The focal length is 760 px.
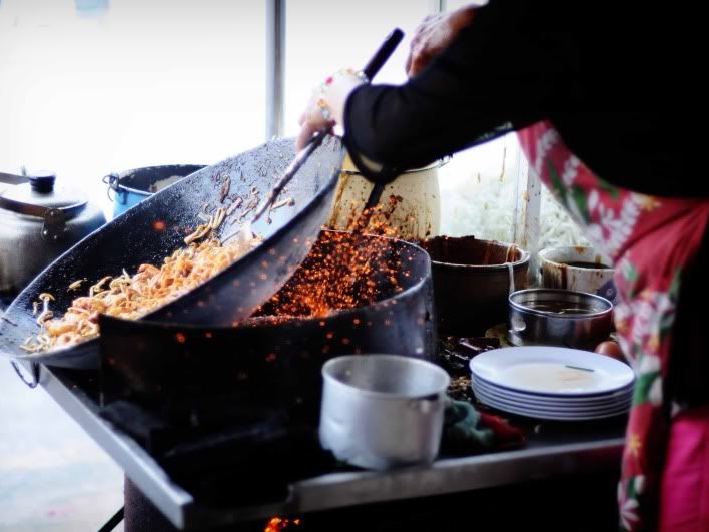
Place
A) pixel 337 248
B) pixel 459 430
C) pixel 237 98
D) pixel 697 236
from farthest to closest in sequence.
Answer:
pixel 237 98 → pixel 337 248 → pixel 459 430 → pixel 697 236

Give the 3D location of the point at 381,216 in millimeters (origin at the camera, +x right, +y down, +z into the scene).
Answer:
(105, -194, 2999)

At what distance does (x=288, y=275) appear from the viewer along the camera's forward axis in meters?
1.80

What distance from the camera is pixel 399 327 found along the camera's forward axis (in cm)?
184

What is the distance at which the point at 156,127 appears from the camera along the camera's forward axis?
24.0ft

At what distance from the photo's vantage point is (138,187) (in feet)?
11.4

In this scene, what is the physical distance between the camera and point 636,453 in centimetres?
156

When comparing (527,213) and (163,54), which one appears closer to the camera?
(527,213)

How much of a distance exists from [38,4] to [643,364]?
7843 millimetres

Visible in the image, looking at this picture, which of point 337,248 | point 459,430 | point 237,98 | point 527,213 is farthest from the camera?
point 237,98

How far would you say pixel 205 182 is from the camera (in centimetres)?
276

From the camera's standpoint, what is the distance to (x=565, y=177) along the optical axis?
5.33 feet

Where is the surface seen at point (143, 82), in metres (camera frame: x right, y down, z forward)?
(-1.99, -1.73, 7.20)

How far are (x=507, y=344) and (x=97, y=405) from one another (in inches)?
55.0

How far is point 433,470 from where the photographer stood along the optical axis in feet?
5.29

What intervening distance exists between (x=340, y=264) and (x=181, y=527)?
1162 mm

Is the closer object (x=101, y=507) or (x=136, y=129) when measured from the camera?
(x=101, y=507)

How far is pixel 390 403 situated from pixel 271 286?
46cm

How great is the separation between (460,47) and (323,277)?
1.22m

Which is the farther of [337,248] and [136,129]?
[136,129]

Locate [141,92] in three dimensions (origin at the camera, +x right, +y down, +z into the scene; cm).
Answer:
(-201, -163, 721)

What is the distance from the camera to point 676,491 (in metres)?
1.52

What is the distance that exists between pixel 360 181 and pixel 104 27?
5.41 m
